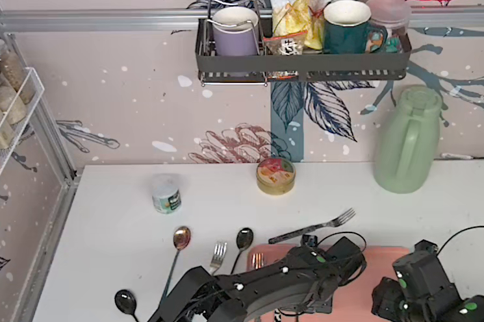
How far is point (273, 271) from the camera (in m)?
0.66
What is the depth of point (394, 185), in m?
1.20
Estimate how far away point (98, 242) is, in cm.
108.9
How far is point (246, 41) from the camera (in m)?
0.83
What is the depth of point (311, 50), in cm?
88.5
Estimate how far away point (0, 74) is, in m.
0.82
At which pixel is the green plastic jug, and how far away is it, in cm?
(404, 154), 103.1 cm
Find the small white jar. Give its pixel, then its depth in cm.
(165, 189), 111.1 cm
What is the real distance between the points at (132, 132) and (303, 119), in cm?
43.5
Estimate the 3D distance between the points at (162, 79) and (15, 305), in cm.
60.0
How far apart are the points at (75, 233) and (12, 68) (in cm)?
40.9
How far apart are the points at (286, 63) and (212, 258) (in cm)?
45.1
